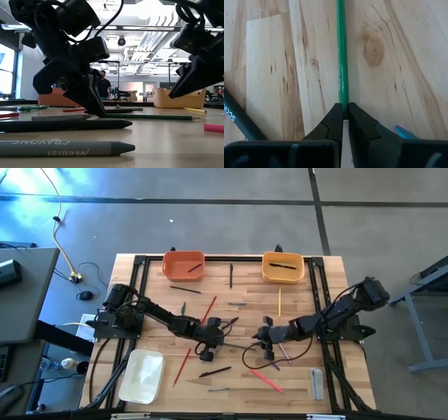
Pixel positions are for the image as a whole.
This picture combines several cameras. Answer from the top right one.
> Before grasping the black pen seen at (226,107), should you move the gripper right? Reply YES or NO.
NO.
